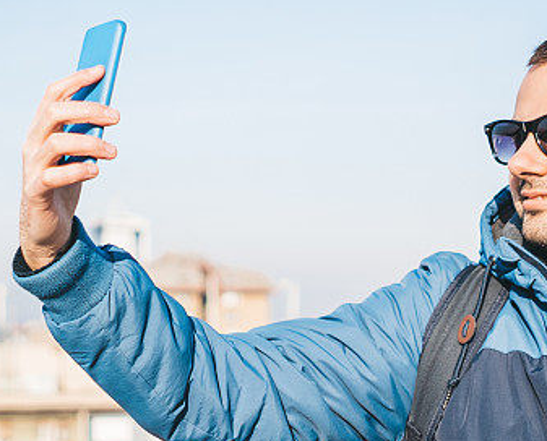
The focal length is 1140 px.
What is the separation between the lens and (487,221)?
1.79 m

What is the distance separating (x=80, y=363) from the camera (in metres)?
1.43

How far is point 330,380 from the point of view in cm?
165

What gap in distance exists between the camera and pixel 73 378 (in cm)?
3200

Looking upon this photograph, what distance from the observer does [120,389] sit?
4.88 feet

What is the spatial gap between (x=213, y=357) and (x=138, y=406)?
13 cm

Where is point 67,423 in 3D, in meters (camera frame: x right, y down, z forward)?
(-5.72, 5.66, 31.33)

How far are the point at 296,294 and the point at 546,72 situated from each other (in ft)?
107

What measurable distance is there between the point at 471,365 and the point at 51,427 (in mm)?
30883

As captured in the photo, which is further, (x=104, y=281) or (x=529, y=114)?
(x=529, y=114)

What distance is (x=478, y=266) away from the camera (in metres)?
1.69

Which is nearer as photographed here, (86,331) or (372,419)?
(86,331)

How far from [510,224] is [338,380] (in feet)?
1.20

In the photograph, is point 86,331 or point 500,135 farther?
point 500,135

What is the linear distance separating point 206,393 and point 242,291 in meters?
34.4

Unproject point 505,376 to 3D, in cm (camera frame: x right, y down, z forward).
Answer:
(31, 21, 153)

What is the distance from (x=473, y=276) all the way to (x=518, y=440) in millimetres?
276

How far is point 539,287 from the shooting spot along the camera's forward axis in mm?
1593

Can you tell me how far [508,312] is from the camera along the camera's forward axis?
5.26 ft

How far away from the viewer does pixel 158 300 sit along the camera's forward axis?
1.51 metres

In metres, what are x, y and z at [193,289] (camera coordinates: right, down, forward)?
(-2.52, 2.19, 35.92)
